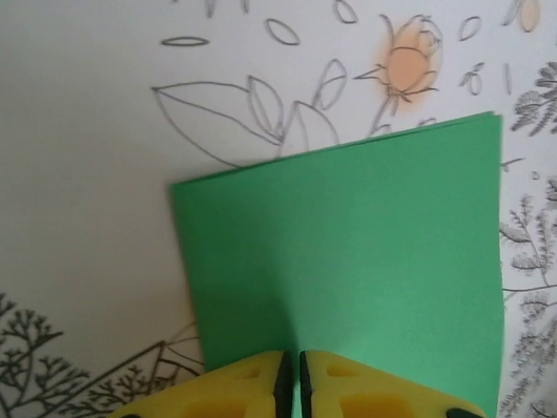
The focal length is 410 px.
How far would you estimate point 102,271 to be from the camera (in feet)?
0.23

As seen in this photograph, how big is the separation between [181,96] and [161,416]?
5.2 cm

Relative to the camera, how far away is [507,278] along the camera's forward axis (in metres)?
0.13

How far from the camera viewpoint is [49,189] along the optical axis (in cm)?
6.3

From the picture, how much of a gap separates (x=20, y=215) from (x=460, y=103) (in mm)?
101

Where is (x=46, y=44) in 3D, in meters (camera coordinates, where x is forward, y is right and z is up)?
(0.059, -0.033, 0.024)

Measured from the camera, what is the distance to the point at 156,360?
0.252 feet

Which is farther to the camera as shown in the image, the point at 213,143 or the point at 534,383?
the point at 534,383

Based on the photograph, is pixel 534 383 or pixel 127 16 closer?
pixel 127 16

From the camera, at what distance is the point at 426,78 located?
0.321 feet

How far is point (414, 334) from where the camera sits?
11.3 centimetres

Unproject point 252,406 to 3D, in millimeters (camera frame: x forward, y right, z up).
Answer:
(65, -4, -32)

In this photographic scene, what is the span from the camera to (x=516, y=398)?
15.4 cm

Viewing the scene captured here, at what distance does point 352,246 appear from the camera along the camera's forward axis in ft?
0.31

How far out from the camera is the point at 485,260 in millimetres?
124

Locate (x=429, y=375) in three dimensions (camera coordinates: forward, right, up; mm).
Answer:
(121, 46, -50)

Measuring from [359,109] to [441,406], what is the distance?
0.196 ft

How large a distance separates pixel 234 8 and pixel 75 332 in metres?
0.06

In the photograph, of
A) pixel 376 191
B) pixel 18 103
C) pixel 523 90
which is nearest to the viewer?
pixel 18 103

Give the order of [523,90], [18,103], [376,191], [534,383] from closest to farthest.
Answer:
1. [18,103]
2. [376,191]
3. [523,90]
4. [534,383]

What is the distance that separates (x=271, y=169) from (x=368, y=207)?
28mm

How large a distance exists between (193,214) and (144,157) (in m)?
0.01

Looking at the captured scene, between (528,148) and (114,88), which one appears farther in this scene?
(528,148)
